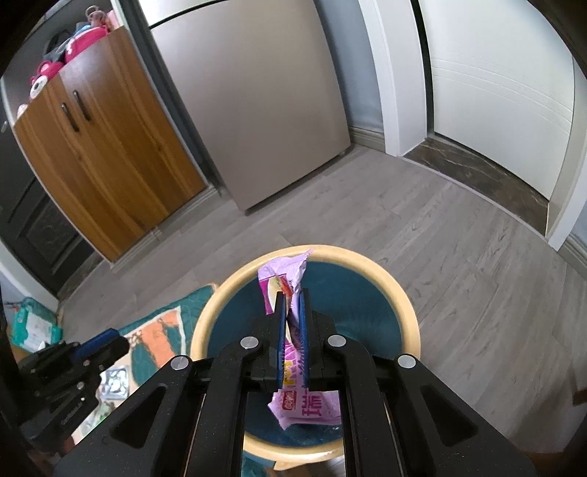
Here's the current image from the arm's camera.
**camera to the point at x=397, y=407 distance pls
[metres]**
Depth: 0.051 metres.

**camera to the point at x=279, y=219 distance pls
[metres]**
Depth: 0.774 metres.

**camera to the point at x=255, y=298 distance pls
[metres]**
Depth: 0.319 metres.

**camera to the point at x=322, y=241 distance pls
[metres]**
Depth: 0.654 metres.

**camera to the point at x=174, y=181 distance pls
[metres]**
Depth: 0.821 metres.

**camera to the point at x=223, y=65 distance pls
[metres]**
Depth: 0.485 metres.

